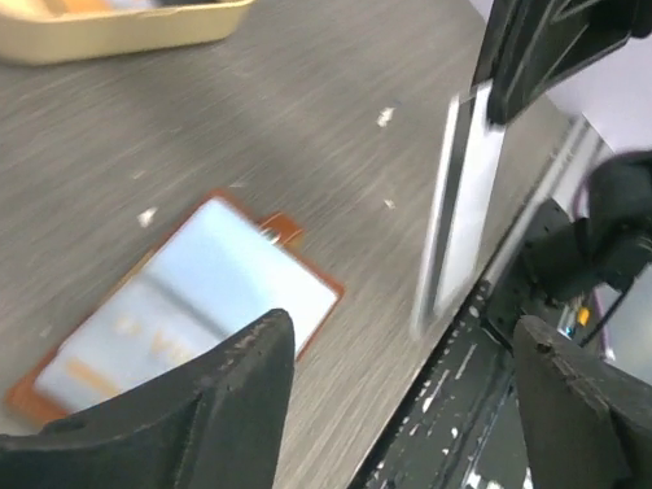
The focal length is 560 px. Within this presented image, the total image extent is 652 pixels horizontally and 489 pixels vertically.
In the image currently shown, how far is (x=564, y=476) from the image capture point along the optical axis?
0.307ft

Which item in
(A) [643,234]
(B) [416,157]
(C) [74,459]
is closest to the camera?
(C) [74,459]

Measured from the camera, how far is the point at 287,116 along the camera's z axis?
16.61 inches

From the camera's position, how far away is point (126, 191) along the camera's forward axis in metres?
0.33

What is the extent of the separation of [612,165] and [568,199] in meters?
0.18

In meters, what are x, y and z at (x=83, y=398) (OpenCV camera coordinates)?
(-0.105, 0.068, 0.263)

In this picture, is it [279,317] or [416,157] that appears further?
[416,157]

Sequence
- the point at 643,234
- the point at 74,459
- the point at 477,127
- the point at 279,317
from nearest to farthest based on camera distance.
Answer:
the point at 74,459 → the point at 279,317 → the point at 477,127 → the point at 643,234

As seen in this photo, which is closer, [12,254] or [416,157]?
[12,254]

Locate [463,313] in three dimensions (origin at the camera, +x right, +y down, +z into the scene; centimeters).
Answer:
(11.0, 5.5, 43.3)

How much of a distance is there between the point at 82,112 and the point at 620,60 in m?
0.59

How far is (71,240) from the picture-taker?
30.8cm

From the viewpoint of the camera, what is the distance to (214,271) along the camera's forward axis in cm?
32.2

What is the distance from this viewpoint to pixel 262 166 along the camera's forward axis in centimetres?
39.1

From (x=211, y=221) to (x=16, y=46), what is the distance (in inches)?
5.22

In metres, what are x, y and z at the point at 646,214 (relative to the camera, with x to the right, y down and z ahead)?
(0.228, -0.022, 0.371)

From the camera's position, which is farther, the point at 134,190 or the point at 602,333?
the point at 602,333

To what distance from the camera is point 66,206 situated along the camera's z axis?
31.4 cm

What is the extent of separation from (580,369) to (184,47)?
372 mm

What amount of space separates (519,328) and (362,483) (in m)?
0.23

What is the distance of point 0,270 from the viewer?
11.27 inches

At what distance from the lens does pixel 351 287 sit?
385mm

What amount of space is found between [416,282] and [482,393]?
9.7 cm
